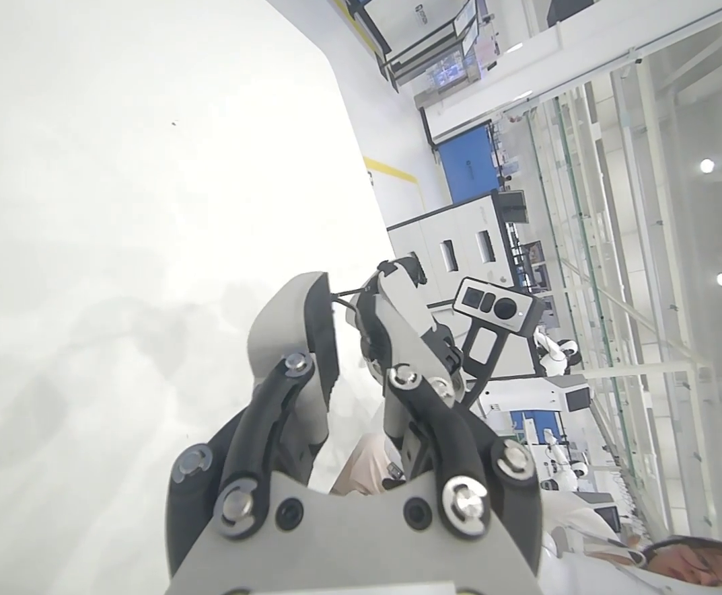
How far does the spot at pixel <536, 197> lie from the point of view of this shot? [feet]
13.6
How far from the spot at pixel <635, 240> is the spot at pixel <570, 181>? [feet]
3.3
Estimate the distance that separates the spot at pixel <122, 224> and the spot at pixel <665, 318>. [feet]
15.5
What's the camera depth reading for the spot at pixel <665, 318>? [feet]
11.1
